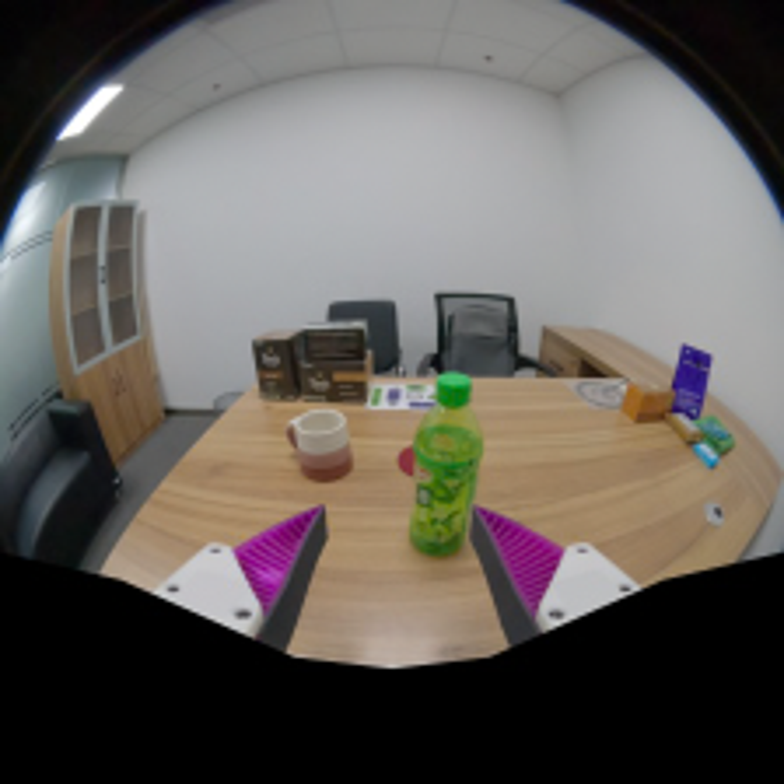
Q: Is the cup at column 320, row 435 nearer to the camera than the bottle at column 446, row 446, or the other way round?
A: the bottle
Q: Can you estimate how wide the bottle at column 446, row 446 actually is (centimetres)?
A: 5.2cm
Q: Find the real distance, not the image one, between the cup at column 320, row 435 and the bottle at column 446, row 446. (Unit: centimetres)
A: 20.9cm
